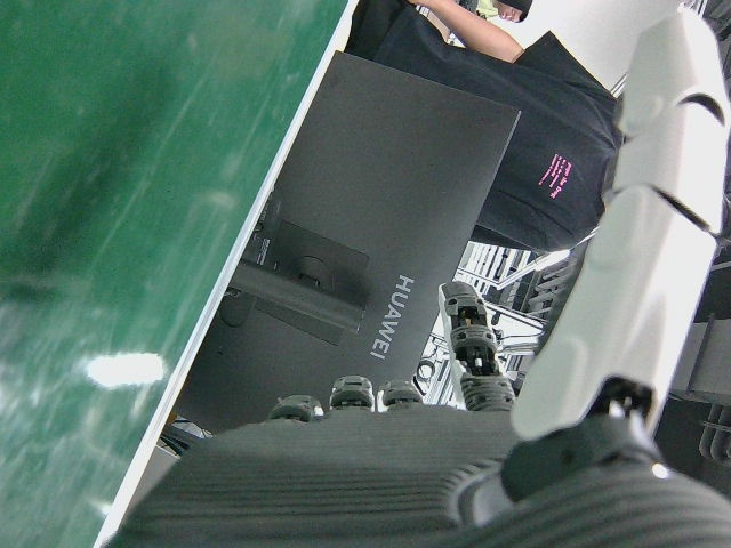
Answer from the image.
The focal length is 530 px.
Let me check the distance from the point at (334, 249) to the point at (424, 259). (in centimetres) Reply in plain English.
Straight line: 10.9cm.

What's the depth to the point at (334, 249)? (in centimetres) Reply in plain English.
About 63.4cm from the camera.

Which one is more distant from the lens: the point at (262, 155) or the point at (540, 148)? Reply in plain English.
I think the point at (540, 148).

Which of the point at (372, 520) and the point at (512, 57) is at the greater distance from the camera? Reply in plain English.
I'd go with the point at (512, 57).

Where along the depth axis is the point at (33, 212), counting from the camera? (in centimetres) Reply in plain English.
I'd say 11.9cm.

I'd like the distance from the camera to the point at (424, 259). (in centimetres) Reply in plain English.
Its depth is about 61.2cm.

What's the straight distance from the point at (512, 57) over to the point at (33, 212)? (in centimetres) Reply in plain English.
Just about 150.1cm.

